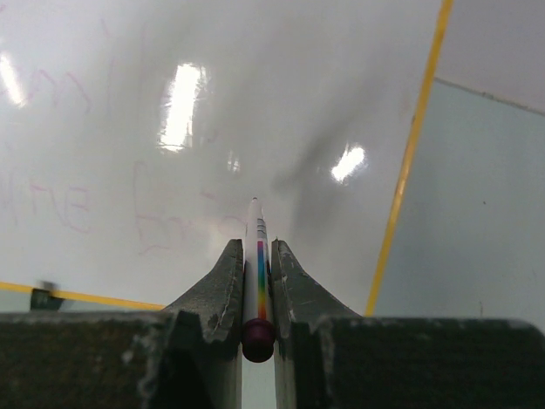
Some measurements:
The point at (422, 35) is at a depth of 25.1cm.
The point at (223, 371) is at a depth of 6.8cm.
The point at (352, 30) is at a depth of 24.9cm.
The point at (479, 345) is at a depth of 3.3cm.
The point at (271, 170) is at a depth of 27.4cm.
The point at (229, 298) is at a depth of 8.9cm.
The range from the camera to the point at (536, 59) is 49.5cm.
The point at (422, 35) and the point at (271, 170) are 13.5cm apart.
